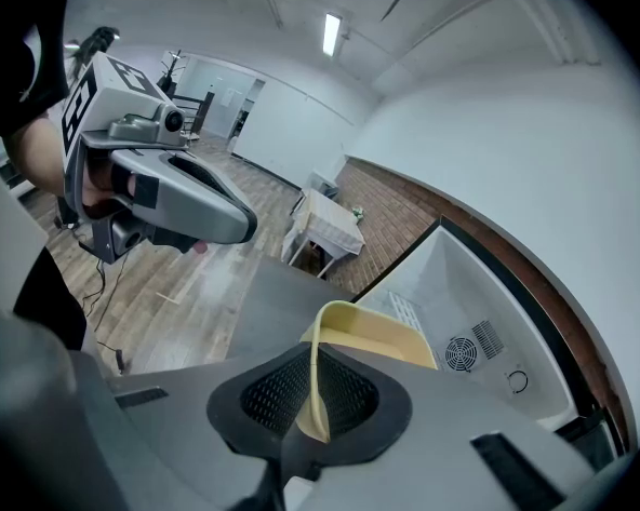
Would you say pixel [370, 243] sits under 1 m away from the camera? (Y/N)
N
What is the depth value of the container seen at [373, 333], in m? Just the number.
0.16
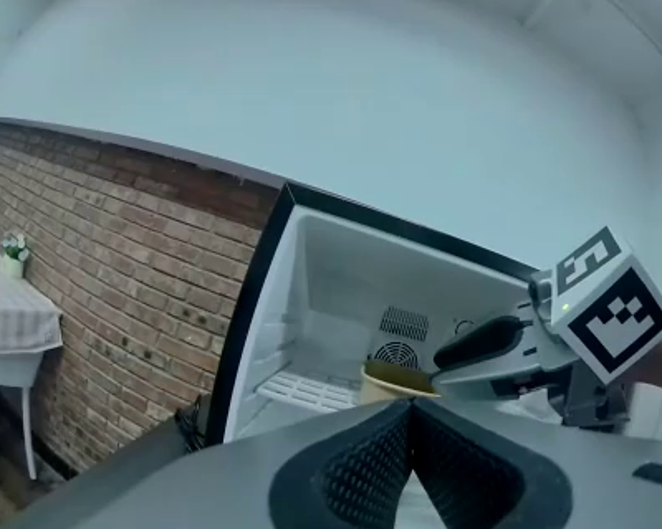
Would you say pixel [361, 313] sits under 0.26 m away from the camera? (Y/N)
N
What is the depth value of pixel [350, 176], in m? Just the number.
0.72
